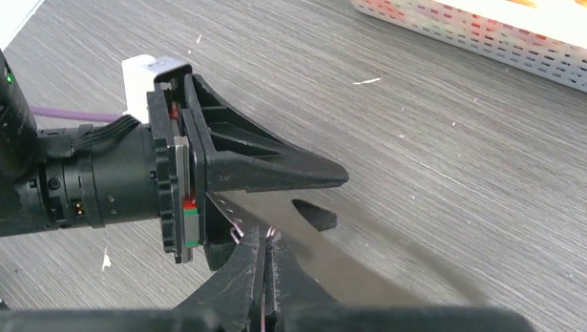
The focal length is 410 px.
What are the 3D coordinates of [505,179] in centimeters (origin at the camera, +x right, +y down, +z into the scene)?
(16.1, 1.1, 32.0)

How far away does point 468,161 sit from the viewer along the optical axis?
1.088ft

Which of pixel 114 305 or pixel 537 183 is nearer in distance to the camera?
pixel 537 183

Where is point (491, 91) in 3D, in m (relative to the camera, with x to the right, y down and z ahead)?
(0.161, -0.061, 0.347)

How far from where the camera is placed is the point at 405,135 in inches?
13.83

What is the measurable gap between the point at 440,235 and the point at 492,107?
0.114 metres

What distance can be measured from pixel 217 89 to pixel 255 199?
0.663 ft

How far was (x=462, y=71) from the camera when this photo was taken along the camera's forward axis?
35.9 centimetres

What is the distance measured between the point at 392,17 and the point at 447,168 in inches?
5.51

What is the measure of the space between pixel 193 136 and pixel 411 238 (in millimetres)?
198

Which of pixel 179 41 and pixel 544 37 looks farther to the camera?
pixel 179 41

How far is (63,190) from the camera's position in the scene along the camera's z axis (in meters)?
0.200

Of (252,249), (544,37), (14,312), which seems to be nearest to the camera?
(14,312)

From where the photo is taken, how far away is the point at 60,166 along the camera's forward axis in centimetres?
20.0

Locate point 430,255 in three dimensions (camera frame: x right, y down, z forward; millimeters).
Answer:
(104, 68, 314)

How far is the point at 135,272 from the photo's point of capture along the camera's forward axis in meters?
0.365

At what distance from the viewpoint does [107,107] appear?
1.442 ft

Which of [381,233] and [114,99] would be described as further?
[114,99]

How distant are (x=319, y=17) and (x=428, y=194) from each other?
7.99 inches

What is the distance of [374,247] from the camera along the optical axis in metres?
0.325

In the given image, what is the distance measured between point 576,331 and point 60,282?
0.426 metres

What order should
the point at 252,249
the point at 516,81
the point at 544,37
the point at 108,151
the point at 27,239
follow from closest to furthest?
the point at 252,249, the point at 108,151, the point at 544,37, the point at 516,81, the point at 27,239

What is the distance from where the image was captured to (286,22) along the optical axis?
421 millimetres
